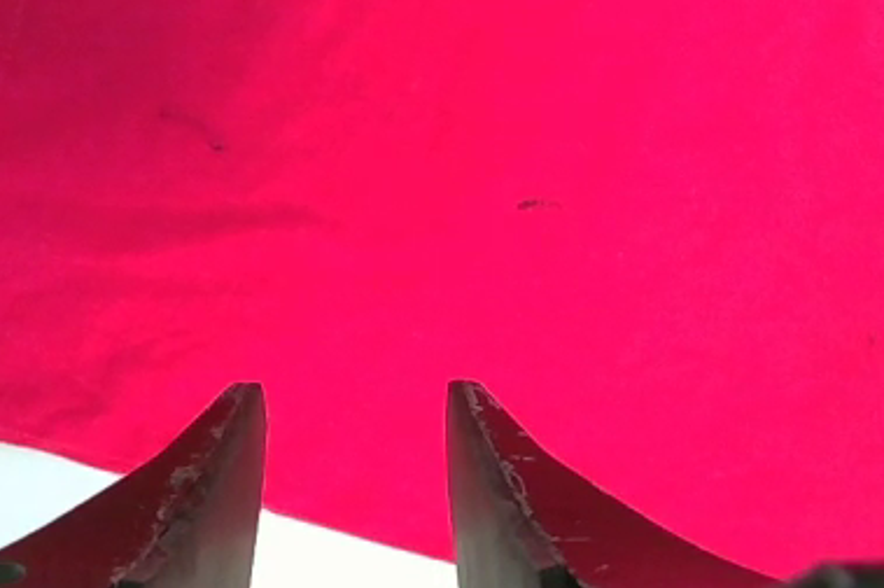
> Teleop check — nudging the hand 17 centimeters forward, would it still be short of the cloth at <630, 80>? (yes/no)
No.
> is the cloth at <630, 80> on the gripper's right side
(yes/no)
Yes.
